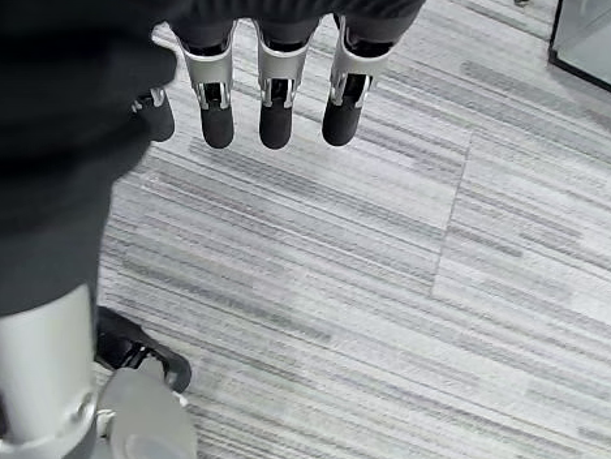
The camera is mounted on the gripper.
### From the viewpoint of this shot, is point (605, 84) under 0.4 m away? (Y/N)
N.

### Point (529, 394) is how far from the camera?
Around 0.665 m.

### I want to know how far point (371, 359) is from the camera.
Around 0.614 m.

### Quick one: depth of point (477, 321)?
Around 0.663 m.

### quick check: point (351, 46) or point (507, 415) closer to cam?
Point (351, 46).

